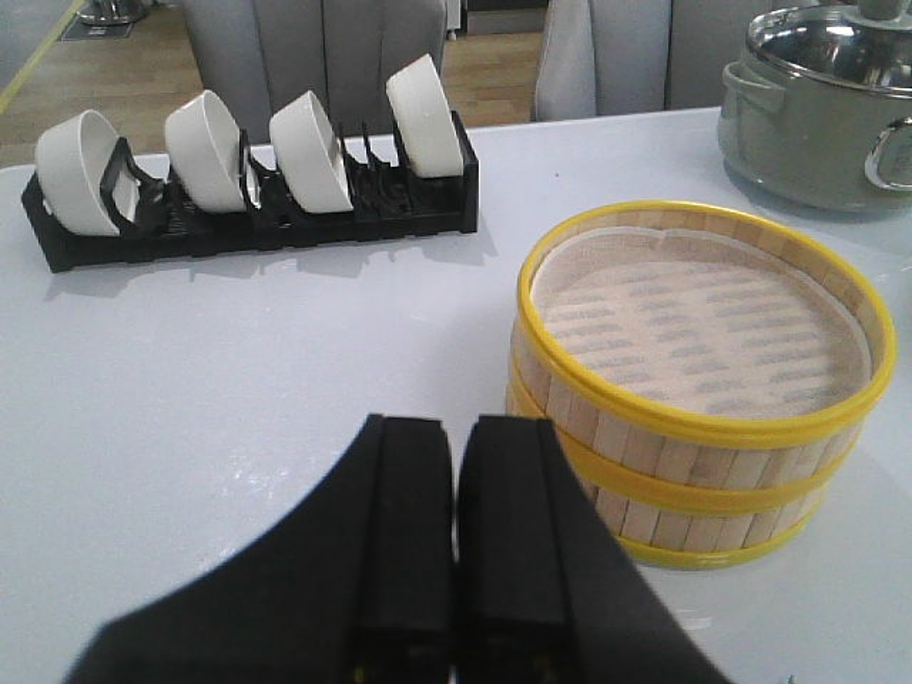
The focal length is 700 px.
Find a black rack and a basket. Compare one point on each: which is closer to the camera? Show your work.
Black rack: at (396, 205), depth ≈ 70.8 cm
Basket: at (704, 355), depth ≈ 43.8 cm
Comparison: 43.8 < 70.8
Closer: basket
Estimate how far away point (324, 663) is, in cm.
6.2
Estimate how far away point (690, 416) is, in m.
0.353
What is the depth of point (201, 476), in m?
0.476
